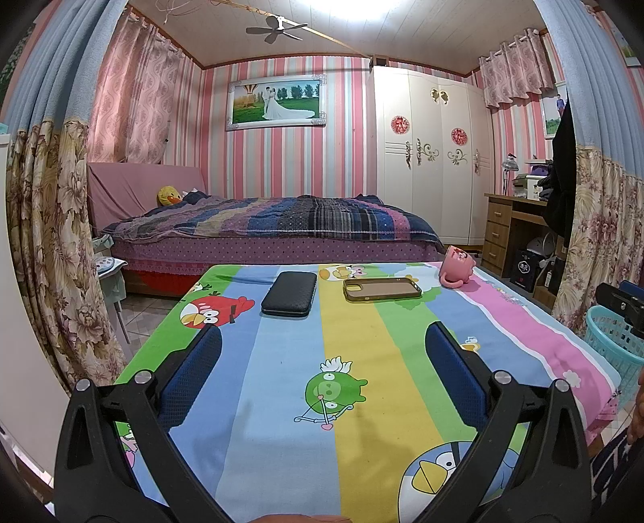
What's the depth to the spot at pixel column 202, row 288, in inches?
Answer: 18.9 inches
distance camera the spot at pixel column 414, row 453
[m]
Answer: 0.153 metres
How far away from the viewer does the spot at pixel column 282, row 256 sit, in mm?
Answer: 1268 millimetres
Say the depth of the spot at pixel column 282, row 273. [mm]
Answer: 519 millimetres
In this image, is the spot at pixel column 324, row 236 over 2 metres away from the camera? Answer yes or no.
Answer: no
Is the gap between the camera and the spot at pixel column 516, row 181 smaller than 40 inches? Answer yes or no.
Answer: no
